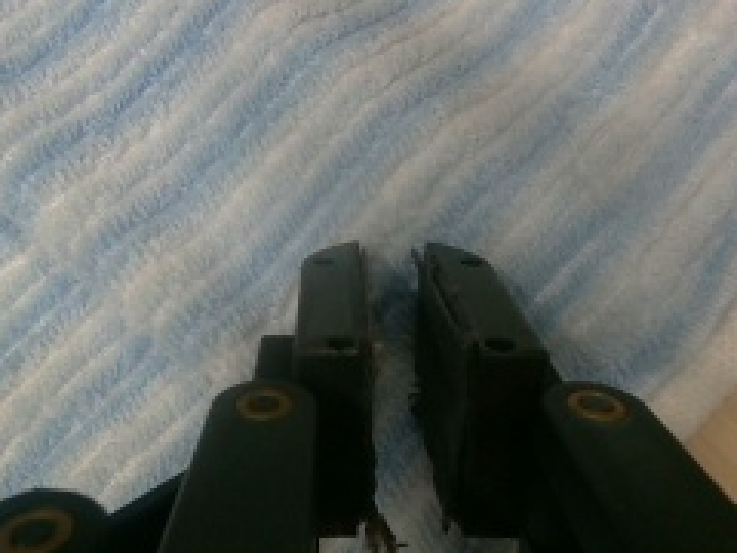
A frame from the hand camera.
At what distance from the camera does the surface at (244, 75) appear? I'd estimate 13.3 cm.
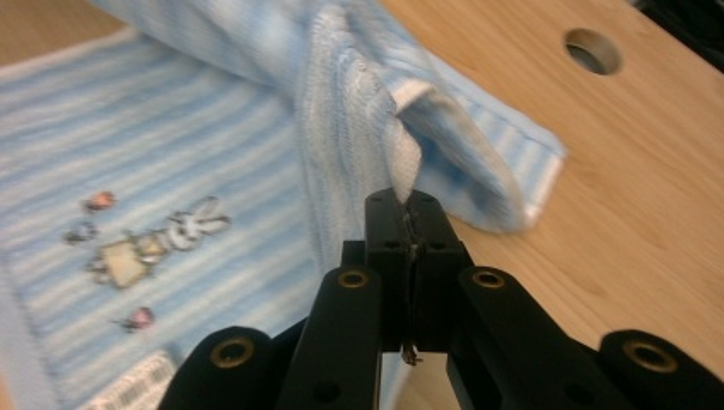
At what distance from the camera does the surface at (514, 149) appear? I'd estimate 23.8 cm.
